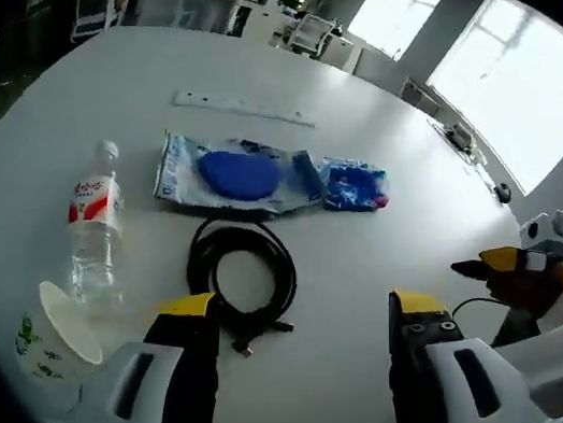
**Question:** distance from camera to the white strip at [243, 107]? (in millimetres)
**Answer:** About 395mm.

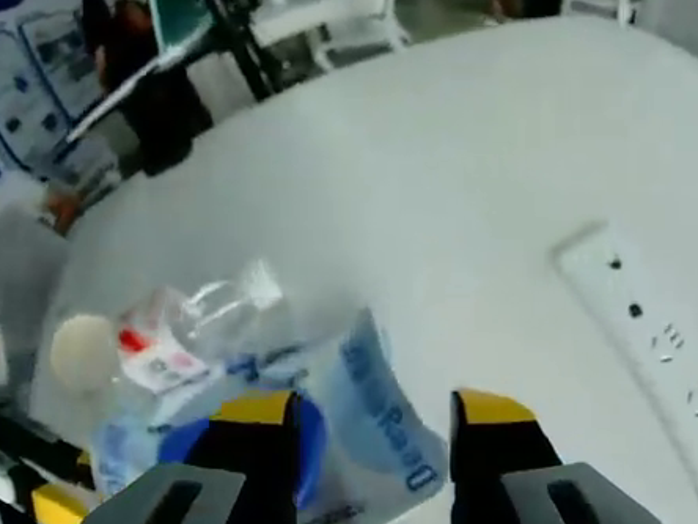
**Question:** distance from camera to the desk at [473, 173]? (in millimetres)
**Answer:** About 241mm.

